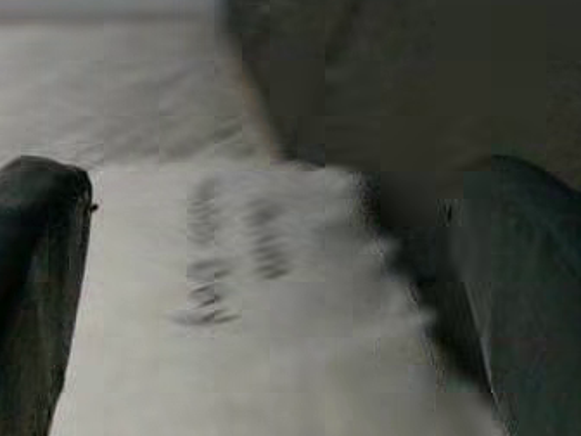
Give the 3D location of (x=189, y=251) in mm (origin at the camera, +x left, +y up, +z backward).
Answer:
(63, -20, -434)

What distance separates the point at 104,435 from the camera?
330 millimetres

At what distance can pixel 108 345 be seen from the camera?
370mm

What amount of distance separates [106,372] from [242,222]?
142mm

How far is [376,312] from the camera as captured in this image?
398 mm

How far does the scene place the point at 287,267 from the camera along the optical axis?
0.42m

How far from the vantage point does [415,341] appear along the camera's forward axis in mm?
387

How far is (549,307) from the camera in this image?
0.08 meters

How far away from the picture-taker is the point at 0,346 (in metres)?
0.06

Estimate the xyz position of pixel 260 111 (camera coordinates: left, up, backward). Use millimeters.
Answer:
(42, 145, -943)

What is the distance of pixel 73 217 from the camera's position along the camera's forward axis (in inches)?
3.55

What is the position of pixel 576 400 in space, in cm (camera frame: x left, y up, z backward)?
(-2.9, -1.8, -7.8)

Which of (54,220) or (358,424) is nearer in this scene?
(54,220)

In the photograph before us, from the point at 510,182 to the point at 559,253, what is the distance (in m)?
0.02

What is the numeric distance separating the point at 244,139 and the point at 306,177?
375mm

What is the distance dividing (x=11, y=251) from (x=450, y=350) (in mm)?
350

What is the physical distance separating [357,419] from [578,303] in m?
0.27

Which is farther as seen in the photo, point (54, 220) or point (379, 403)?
point (379, 403)

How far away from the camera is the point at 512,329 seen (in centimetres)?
9.1

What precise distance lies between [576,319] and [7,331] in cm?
5.6
